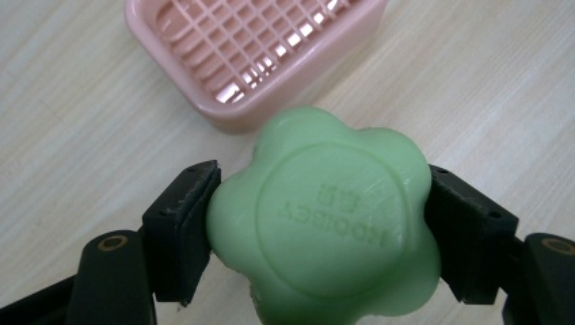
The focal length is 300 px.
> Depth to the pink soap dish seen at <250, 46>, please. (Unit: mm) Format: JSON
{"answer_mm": 162}
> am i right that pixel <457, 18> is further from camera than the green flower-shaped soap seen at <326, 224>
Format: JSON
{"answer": true}
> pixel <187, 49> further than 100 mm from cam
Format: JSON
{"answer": true}
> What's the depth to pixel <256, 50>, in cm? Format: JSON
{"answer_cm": 16}
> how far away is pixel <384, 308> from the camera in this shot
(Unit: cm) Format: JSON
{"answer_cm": 7}
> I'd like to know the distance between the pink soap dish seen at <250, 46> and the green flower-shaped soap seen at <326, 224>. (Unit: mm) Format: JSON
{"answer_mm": 123}
